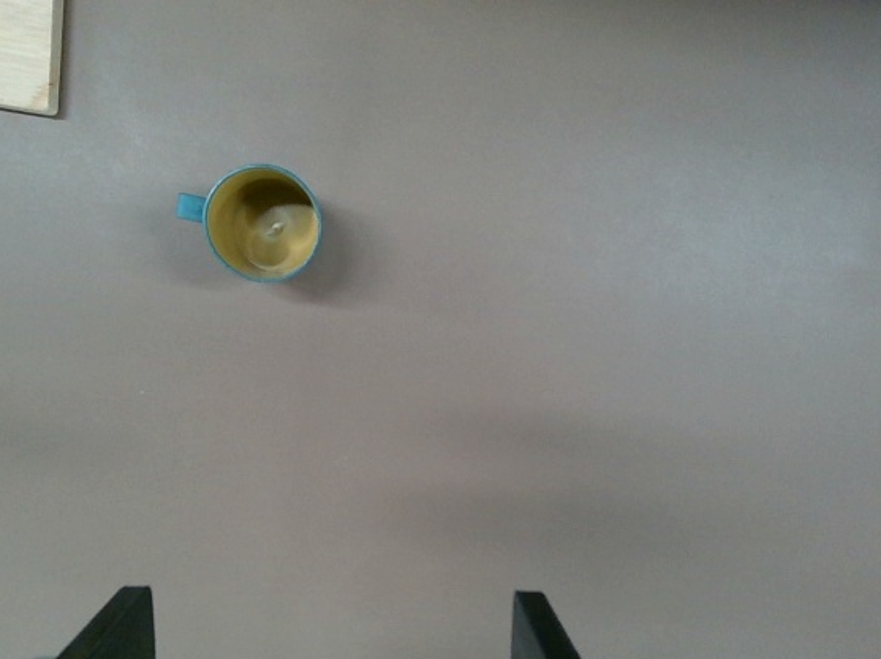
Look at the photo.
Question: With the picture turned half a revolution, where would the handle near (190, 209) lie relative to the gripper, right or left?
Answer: right

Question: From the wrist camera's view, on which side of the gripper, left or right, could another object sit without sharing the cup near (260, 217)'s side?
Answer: right

